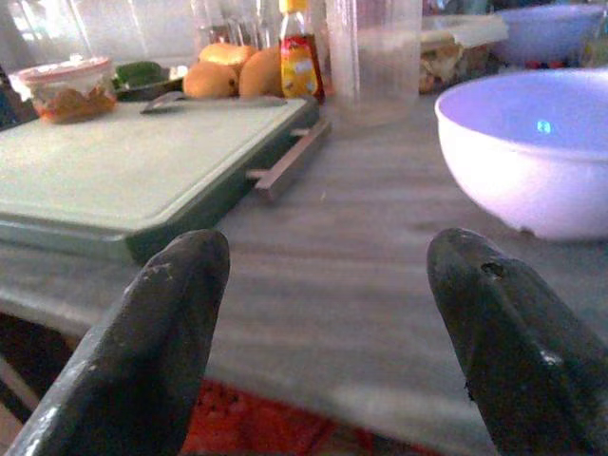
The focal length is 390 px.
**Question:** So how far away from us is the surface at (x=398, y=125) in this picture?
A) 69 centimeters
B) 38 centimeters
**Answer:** B

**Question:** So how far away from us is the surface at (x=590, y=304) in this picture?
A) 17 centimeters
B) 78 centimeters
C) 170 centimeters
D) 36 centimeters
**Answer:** A

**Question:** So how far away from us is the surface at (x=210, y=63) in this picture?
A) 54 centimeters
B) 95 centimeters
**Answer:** A

